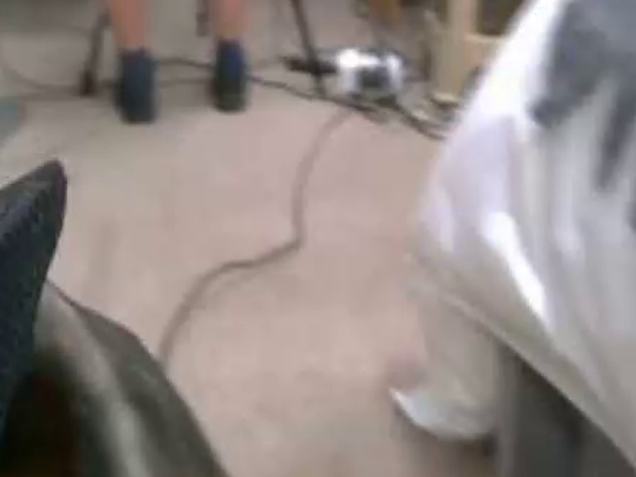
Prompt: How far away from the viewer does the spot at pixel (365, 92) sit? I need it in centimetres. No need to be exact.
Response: 205 cm.

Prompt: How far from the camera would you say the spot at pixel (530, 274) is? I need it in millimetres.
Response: 731 mm.

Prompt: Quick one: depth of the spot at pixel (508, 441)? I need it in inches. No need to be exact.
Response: 35 in.

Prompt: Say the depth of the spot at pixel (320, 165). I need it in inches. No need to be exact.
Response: 67 in.

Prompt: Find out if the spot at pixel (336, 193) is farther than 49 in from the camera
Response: Yep.

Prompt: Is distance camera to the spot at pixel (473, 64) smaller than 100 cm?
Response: Nope.

